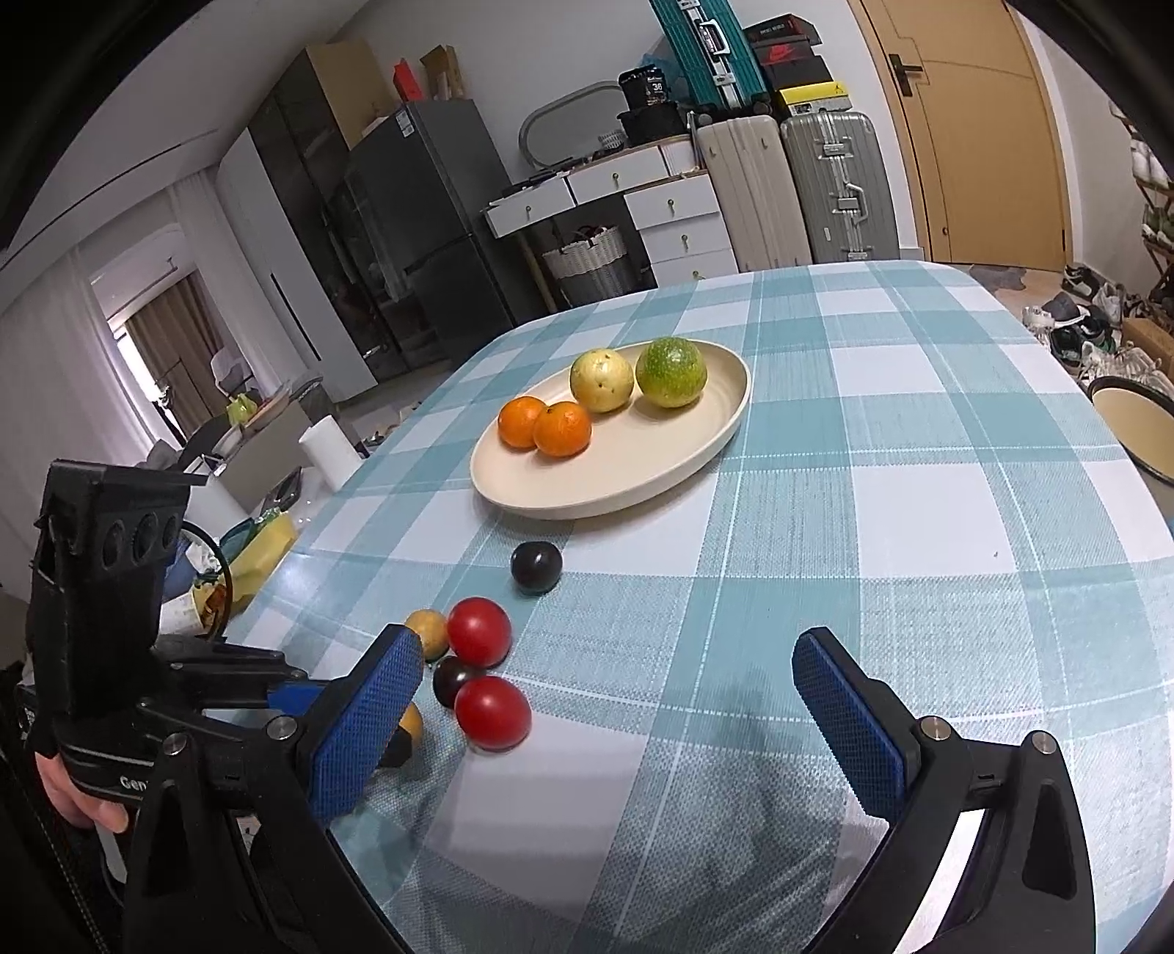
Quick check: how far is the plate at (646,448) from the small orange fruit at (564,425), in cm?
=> 5.5cm
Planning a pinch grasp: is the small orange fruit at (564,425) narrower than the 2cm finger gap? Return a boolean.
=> false
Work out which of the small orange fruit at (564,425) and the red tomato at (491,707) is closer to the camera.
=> the red tomato
